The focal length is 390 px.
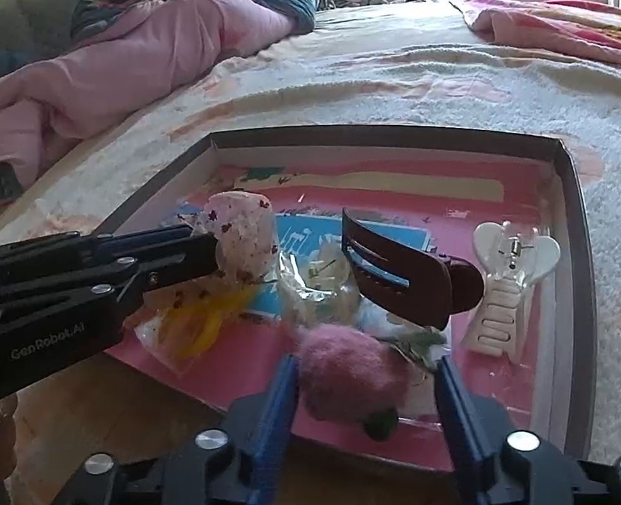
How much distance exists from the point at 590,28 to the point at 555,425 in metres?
0.920

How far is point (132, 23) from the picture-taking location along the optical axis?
2.240 ft

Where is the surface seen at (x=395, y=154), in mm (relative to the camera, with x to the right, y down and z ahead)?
(63, -75, 284)

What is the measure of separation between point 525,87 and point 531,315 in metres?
0.355

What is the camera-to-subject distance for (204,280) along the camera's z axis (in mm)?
204

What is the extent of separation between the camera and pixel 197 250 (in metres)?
0.168

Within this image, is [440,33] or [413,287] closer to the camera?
[413,287]

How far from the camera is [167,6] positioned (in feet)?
2.358

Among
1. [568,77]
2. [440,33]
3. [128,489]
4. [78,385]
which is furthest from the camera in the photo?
[440,33]

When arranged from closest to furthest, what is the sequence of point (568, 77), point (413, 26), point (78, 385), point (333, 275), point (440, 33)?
point (333, 275)
point (78, 385)
point (568, 77)
point (440, 33)
point (413, 26)

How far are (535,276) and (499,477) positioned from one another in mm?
98

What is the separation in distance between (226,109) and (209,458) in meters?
0.528

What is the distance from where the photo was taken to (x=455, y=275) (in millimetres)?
137

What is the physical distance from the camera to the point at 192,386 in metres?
0.179

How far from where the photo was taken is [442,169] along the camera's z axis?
26.8cm

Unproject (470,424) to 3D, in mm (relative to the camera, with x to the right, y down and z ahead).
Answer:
(36, 40, 79)

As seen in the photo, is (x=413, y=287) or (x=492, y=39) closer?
(x=413, y=287)

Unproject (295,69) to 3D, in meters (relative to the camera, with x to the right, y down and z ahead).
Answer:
(-0.035, -0.323, 0.636)

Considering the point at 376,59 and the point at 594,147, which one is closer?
the point at 594,147

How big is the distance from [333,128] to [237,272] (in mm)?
171

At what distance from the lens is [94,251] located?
166 mm

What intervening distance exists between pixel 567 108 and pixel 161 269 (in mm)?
415

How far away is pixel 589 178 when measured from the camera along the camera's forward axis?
234 millimetres
